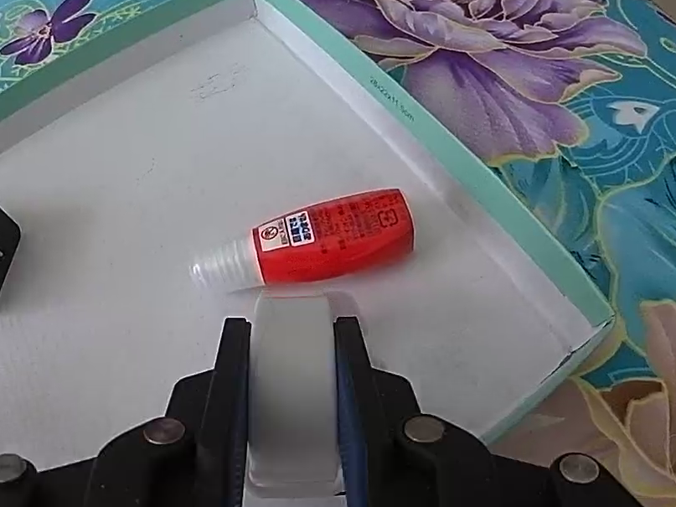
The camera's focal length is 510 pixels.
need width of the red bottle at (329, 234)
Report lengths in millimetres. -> 25 mm.
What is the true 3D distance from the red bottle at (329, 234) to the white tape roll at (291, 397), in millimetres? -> 69 mm.
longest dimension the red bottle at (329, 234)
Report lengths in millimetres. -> 76 mm.
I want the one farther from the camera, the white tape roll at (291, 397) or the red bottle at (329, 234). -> The red bottle.
